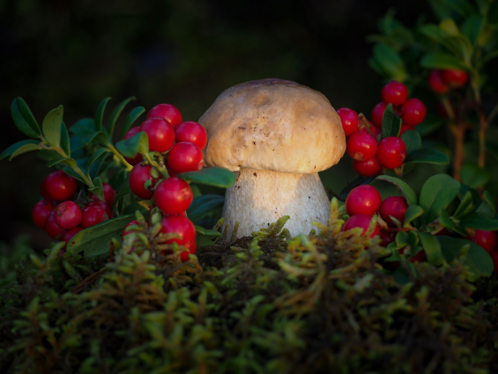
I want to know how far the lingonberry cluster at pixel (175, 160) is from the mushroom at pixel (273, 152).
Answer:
2.8 cm
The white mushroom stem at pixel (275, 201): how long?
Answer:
2.9 cm
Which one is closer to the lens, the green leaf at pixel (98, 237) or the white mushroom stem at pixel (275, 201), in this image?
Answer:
The green leaf
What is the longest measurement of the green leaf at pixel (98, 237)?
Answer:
1.8 cm
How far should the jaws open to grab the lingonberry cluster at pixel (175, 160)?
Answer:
1.6 cm
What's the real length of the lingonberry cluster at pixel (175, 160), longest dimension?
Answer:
3.5 cm
